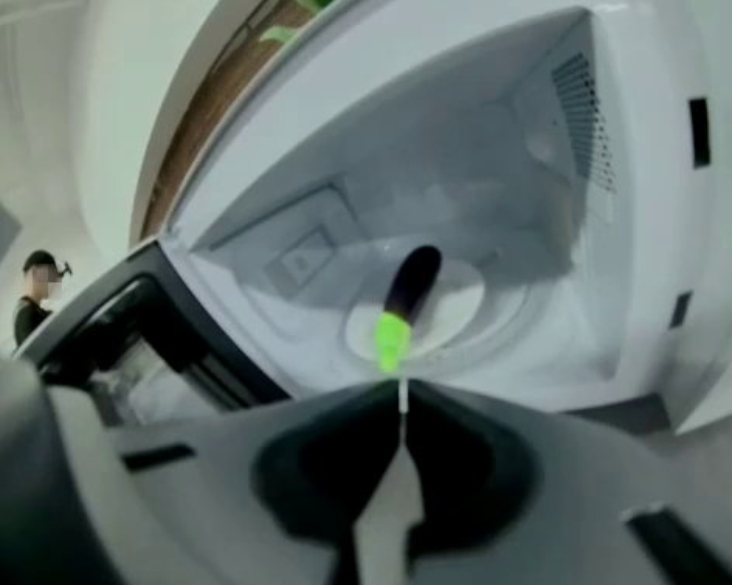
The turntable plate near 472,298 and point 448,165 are 0.183 m apart.
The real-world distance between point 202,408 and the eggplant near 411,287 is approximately 0.239 m.
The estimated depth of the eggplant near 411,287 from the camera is 0.212 m.
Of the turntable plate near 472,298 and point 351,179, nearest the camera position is the turntable plate near 472,298.
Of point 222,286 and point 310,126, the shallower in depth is point 310,126.
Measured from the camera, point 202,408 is 0.204 m away.
